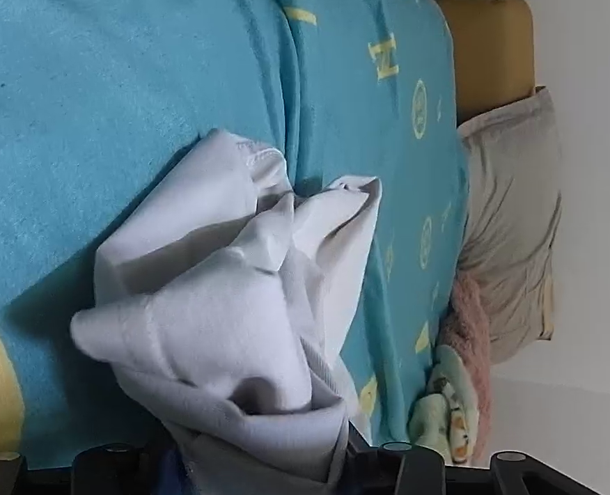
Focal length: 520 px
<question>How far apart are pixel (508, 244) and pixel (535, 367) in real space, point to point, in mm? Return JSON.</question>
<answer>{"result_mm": 570}</answer>
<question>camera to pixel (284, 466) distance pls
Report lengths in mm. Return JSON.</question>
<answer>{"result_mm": 115}</answer>
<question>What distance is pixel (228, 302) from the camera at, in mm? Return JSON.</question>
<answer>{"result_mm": 120}</answer>
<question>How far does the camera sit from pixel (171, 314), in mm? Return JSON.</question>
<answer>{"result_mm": 116}</answer>
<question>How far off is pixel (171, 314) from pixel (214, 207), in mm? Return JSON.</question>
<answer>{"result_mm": 50}</answer>
